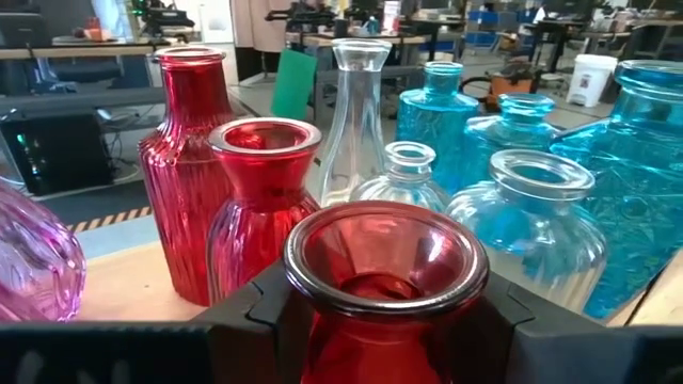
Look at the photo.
Query: how far away is the ribbed red cylinder vase located at 192,160 from the camera in this shot
(1) 0.753 m
(2) 0.439 m
(3) 0.149 m
(4) 0.256 m
Result: 3
Query: Is the fluted red vase located at 261,192 nearer the camera than pixel 282,95, or is it the reverse?
(1) pixel 282,95
(2) the fluted red vase located at 261,192
Result: 2
Query: camera to pixel 25,240 distance pls
(1) 0.040 m
(2) 0.144 m
(3) 0.076 m
Result: 2
Query: Pixel 443,351: more than 0.18 m from the lens or not?
(1) Yes
(2) No
Result: 2
Query: Is pixel 379,29 in front of pixel 125,104, as seen from the camera?
(1) Yes
(2) No
Result: 2
Query: Q: distance between the ribbed red cylinder vase located at 192,160 and the fluted red vase located at 261,192?
(1) 0.052 m
(2) 0.085 m
Result: 1
